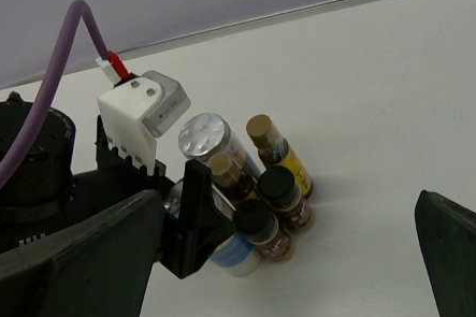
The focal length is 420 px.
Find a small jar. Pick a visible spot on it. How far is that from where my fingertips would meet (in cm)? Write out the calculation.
Where the fingertips would meet: pixel (286, 199), depth ≈ 14.9 cm
Small jar: pixel (255, 221), depth ≈ 43.8 cm
Forward = object depth - fingertip depth = 43.8 - 14.9 = 28.9 cm
Right of the fingertips ≈ -3.2 cm
Down from the fingertips ≈ 6.3 cm
Straight-line distance = √(forward² + right² + down²) = √(28.9² + (-3.2)² + 6.3²) = 29.8 cm
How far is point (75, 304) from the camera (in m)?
0.092
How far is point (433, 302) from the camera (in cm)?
43.8
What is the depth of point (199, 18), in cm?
82.4
